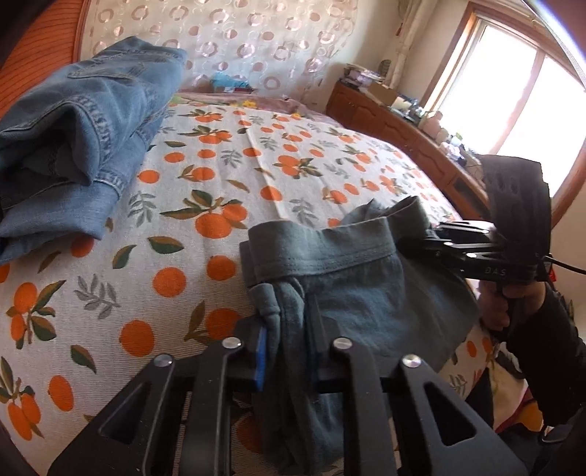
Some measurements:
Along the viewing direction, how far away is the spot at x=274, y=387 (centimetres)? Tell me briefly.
That's 9.2 centimetres.
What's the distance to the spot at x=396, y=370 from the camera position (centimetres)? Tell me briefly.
Estimated at 6.4 centimetres.
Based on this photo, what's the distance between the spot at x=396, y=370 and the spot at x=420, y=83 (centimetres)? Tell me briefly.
About 233.1 centimetres, straight-line.
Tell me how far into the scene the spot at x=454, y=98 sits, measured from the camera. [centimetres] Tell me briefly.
The spot at x=454, y=98 sits about 124.0 centimetres away.
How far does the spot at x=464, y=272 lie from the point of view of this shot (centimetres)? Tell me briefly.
Approximately 16.5 centimetres.
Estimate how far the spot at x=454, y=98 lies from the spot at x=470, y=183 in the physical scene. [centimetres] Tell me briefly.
It's about 101.3 centimetres.
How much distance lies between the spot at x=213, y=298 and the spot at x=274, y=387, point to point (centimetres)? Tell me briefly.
I'd say 6.2 centimetres.
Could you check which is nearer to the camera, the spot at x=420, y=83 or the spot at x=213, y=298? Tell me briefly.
The spot at x=213, y=298, I think.
